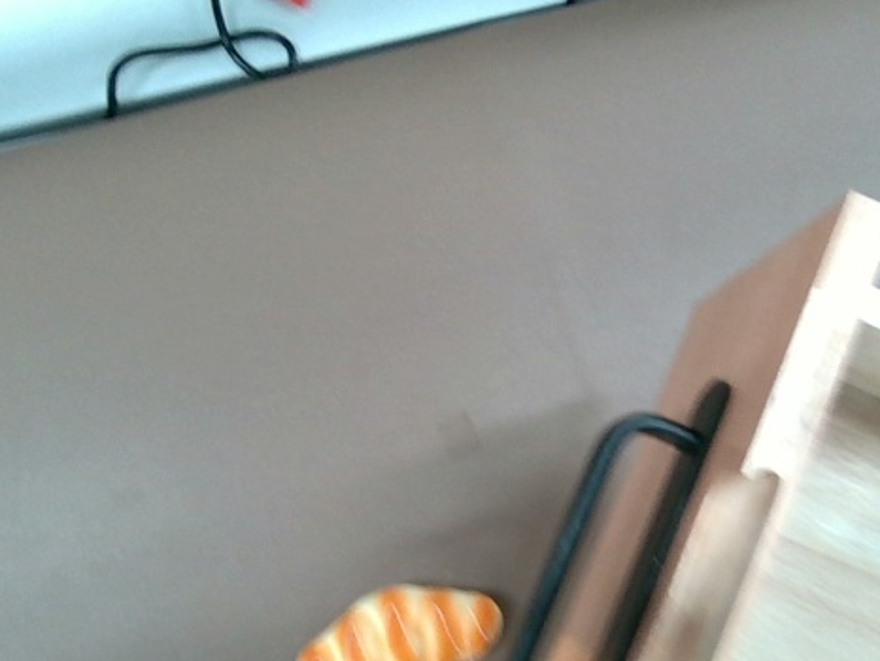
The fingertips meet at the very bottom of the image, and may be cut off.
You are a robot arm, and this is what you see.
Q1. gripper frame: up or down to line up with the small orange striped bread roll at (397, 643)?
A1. To aim directly at the small orange striped bread roll at (397, 643), the end effector must shift, in its own frame, down.

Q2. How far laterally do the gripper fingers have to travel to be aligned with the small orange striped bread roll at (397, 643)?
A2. Roughly 5.2 centimetres to the left for the small orange striped bread roll at (397, 643).

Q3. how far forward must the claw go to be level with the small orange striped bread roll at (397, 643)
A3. Still 27.2 centimetres.

